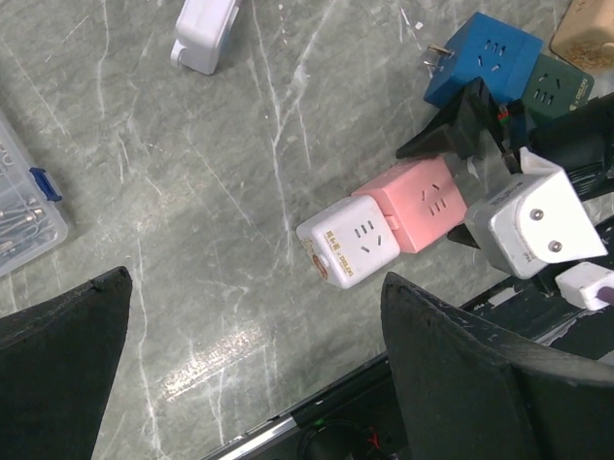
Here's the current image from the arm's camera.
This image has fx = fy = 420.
**If you faced the camera, which of your ears, left or right, would be farther from the plug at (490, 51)?**
right

**Would the plug survive a crop that discards the left half of the image?**
yes

